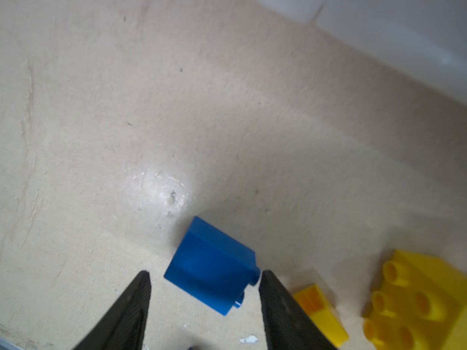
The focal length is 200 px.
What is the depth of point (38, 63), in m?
0.109
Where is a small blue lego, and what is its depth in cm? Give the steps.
Pixel: (213, 269)
Opposite edges: (179, 246), (245, 287)
Apparent size = √((245 - 179)² + (287 - 246)²) = 78 px
Physical size ≈ 3.8 cm
Depth = focal length · physical size / apparent size = 200 · 3.8 / 78 = 9.7 cm
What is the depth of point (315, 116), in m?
0.090
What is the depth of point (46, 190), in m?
0.127
